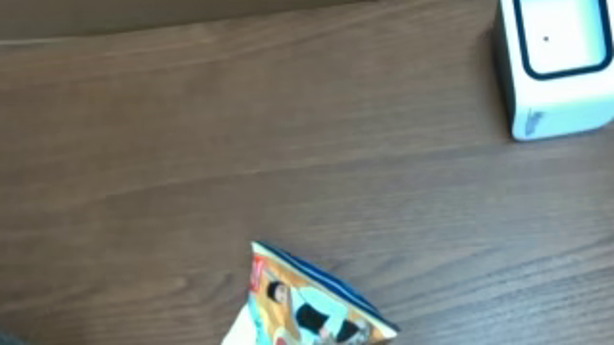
### For my depth test, please say which of the surface at (143, 203) and the surface at (335, 322) is the farther object.
surface at (143, 203)

### The surface at (599, 0) and the surface at (262, 141): how much farther off is the second one (mm)? A rough figure will do.
94

### Where along the depth axis is the surface at (528, 305), counting from the camera (mm)? A rough figure will do.
490

